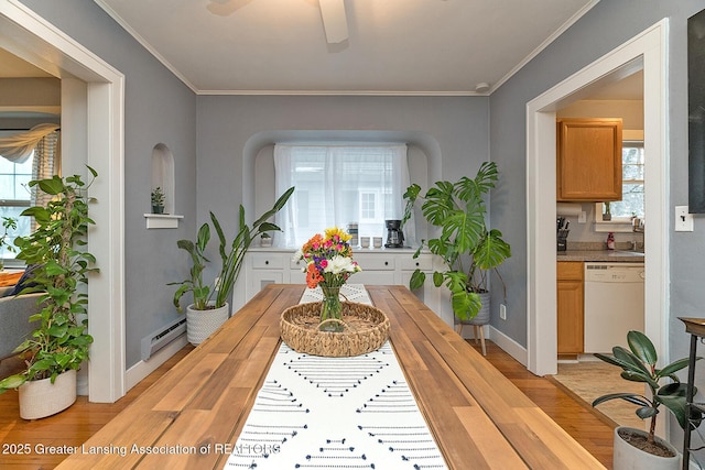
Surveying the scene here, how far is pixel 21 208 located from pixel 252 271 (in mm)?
3080

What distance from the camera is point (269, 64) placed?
294 centimetres

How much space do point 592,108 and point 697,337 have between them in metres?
2.94

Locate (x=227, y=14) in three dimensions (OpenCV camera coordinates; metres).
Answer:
(-0.81, -1.43, 2.22)

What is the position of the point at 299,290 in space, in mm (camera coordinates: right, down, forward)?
(-328, 338, 2092)

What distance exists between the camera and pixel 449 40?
255cm

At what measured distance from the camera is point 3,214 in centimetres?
409

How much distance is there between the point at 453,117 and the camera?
359 centimetres

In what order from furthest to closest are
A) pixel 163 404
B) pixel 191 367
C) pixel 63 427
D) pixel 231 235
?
pixel 231 235 > pixel 63 427 > pixel 191 367 > pixel 163 404

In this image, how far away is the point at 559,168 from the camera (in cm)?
324

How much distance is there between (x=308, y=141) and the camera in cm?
400

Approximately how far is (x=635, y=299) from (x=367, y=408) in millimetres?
3235

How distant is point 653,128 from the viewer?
66.6 inches

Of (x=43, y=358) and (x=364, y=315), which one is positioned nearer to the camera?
(x=364, y=315)

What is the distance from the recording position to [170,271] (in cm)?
303

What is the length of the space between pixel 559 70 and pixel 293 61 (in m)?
2.05

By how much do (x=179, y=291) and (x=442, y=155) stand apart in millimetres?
2849

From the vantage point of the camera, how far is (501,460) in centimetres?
59

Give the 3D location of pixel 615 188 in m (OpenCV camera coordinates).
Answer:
(2.49, -0.44, 3.23)

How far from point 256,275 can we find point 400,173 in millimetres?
2019

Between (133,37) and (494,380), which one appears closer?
(494,380)

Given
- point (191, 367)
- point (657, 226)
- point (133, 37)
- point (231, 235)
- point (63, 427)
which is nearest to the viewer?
point (191, 367)

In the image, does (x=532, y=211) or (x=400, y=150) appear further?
(x=400, y=150)
